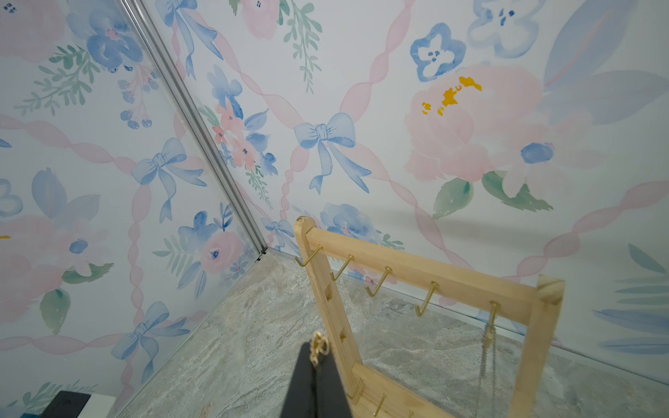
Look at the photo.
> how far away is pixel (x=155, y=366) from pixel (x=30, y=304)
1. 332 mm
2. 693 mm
1
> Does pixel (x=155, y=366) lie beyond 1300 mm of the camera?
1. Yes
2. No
2
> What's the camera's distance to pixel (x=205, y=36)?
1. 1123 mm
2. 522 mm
2
